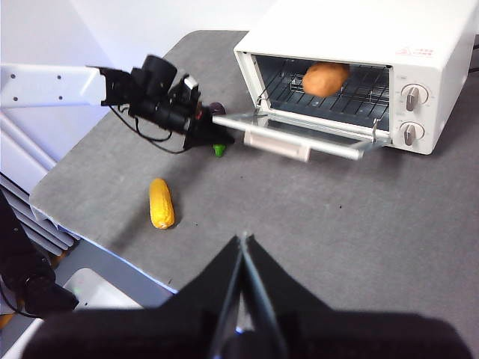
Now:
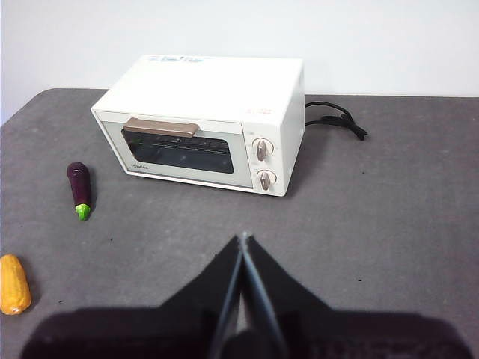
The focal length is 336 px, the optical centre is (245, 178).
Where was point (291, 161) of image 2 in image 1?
[445, 115]
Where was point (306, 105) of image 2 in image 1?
[475, 46]
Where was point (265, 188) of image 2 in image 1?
[408, 143]
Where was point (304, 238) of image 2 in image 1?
[447, 204]
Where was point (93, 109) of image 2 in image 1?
[236, 50]
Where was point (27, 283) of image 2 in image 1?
[172, 205]
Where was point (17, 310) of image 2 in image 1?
[164, 225]
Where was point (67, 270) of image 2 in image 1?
[204, 199]
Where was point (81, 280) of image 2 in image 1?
[215, 209]
